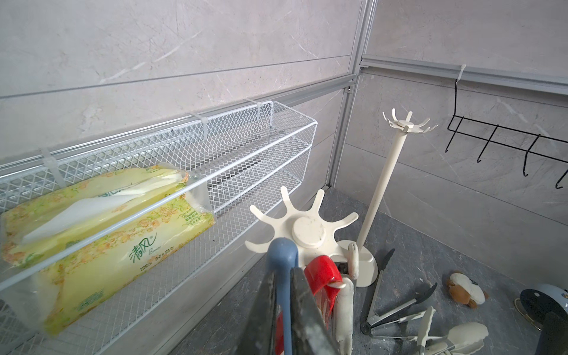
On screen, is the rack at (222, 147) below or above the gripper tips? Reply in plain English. In the image, the rack at (222, 147) is above the gripper tips.
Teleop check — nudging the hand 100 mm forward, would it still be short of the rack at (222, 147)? Yes
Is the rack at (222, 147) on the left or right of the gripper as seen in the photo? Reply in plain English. Left!
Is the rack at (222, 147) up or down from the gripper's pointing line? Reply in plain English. It's down.
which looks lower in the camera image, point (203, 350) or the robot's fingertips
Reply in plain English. In the camera image, point (203, 350) appears lower than the robot's fingertips.
